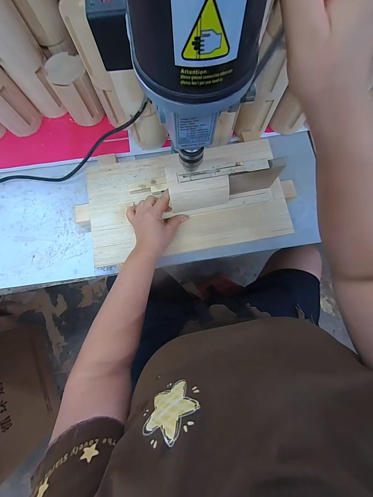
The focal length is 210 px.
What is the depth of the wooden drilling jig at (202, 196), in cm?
37.5
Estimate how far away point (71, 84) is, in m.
0.400
